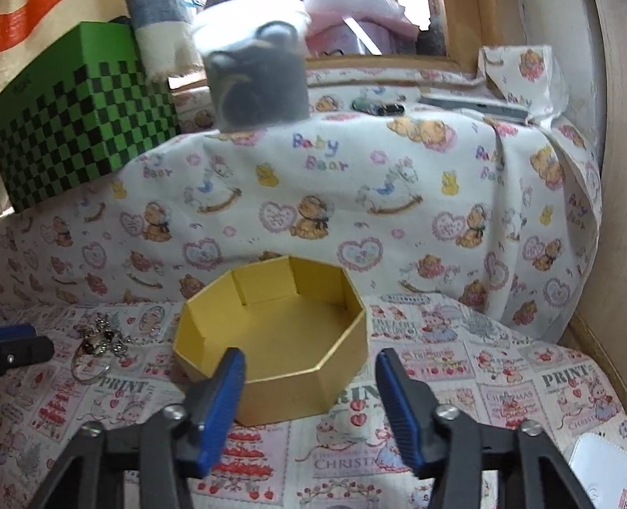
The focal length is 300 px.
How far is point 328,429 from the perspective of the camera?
14.5cm

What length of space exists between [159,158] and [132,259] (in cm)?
10.8

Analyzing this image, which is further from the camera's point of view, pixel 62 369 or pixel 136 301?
pixel 136 301

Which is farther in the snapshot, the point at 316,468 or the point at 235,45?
the point at 235,45

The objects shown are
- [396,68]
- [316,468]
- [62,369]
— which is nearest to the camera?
[316,468]

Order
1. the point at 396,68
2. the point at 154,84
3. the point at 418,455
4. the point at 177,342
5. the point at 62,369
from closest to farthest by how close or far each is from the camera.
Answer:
the point at 418,455, the point at 177,342, the point at 62,369, the point at 154,84, the point at 396,68

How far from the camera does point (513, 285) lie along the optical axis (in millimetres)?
241

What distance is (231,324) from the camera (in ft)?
0.757

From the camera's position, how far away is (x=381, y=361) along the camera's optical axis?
0.103 metres

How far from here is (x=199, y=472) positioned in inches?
2.22

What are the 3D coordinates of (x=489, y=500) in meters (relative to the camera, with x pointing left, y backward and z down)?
(-0.092, -0.093, 0.123)

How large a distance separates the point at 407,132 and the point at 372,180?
0.137ft

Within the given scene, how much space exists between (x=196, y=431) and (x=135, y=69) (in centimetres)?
28.1

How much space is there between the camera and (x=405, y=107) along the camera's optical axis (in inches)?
8.13

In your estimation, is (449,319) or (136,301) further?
(136,301)

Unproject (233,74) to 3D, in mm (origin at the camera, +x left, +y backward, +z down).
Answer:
(57, -184, -133)

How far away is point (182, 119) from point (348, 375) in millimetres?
303

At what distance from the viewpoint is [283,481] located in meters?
0.120

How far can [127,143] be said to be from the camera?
0.659 feet

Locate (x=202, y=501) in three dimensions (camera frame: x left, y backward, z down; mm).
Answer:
(59, -109, 128)

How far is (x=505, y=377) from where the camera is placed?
0.170m

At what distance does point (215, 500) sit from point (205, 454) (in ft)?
0.306

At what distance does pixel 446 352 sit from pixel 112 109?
312mm
